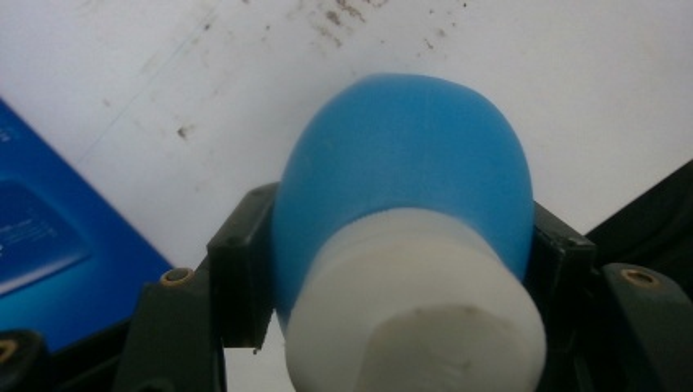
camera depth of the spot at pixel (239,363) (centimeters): 31.1
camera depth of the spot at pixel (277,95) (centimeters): 24.9
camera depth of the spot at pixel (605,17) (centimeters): 22.7
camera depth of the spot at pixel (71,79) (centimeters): 25.3
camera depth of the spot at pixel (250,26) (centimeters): 23.8
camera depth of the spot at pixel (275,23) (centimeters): 23.6
